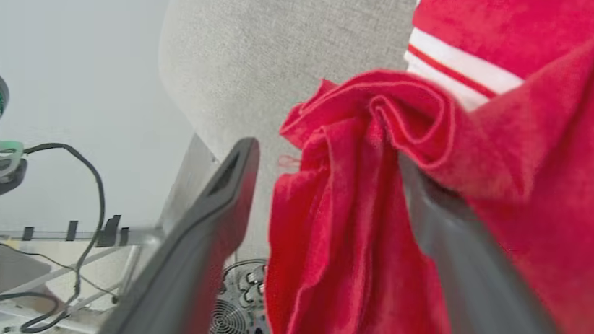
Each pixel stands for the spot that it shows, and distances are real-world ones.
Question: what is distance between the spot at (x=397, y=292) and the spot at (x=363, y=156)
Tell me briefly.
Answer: Approximately 5.0 centimetres.

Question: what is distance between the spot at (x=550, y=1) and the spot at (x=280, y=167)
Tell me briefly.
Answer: Approximately 17.2 centimetres.

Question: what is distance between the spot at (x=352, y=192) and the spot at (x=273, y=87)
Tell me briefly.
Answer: Approximately 14.4 centimetres.

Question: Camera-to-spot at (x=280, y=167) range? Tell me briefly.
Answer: 23.8 centimetres, roughly.

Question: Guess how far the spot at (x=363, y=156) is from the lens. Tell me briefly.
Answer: Close to 12.6 centimetres.

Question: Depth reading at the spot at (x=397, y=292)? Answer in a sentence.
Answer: The spot at (x=397, y=292) sits about 12.9 centimetres away.

